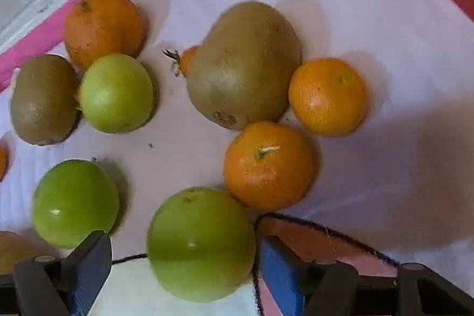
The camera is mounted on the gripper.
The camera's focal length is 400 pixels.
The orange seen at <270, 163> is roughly 1.6in across.
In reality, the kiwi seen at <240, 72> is 1.9in wide.
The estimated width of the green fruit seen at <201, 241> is 1.8in.
